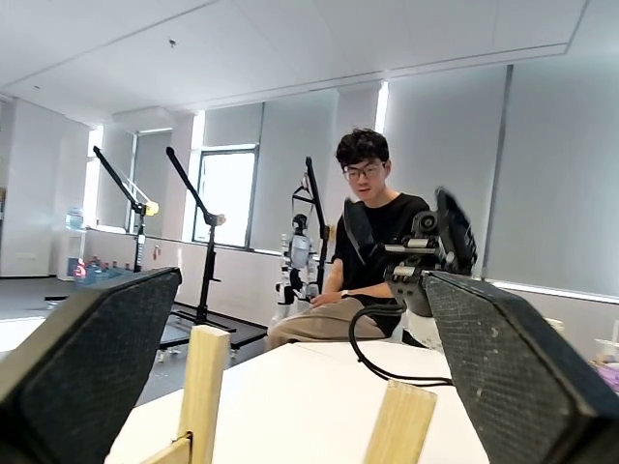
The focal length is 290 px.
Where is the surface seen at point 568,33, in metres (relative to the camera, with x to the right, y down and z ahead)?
(1.673, -1.421, 1.853)

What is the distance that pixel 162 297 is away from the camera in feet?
0.28

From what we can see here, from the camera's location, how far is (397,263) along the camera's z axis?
0.28 m

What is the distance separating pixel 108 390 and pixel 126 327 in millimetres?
14

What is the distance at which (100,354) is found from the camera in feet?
0.20

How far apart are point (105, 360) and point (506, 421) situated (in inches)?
3.28

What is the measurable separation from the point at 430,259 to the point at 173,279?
0.23m

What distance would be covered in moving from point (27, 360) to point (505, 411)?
0.287ft

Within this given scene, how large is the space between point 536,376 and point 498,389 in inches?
0.45

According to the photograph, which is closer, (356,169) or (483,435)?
(483,435)

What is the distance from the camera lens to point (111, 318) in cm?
6.5

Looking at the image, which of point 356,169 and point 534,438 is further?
point 356,169

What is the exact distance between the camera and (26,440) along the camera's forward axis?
4.4 centimetres

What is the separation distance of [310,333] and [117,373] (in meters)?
0.99

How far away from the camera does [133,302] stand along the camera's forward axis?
2.87 inches

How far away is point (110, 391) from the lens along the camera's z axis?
0.210ft

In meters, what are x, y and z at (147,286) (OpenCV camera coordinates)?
(-0.044, 0.009, 0.079)

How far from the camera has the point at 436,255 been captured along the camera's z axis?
26.3 cm

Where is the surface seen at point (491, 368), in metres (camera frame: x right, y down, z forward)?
(0.039, 0.025, 0.063)

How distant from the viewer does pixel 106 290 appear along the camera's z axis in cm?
6.6
